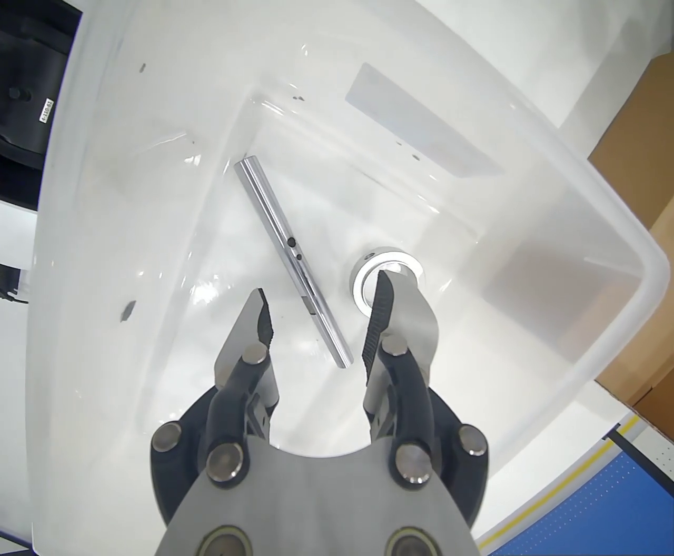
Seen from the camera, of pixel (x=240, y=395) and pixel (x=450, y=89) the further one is pixel (x=450, y=89).
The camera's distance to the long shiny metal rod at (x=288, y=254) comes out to 16.6 cm.
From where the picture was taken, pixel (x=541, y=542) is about 146.0 cm away.
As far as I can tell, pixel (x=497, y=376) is 23.2 cm from the camera.
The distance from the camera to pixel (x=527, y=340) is 21.9 cm.
